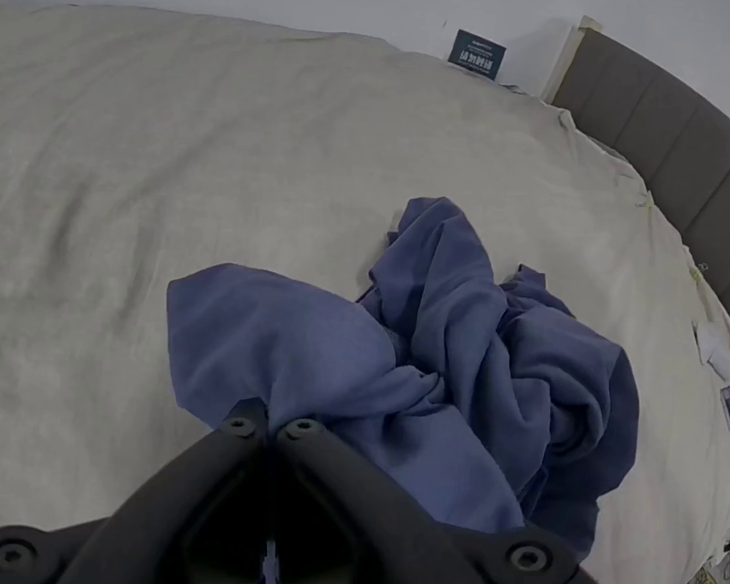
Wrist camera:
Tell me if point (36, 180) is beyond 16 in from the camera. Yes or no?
No
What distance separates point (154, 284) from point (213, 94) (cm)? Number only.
29.9
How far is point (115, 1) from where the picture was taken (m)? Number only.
0.627
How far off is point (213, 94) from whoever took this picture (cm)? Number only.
38.9
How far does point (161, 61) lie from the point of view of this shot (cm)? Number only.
41.6
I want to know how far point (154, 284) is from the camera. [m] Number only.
0.218
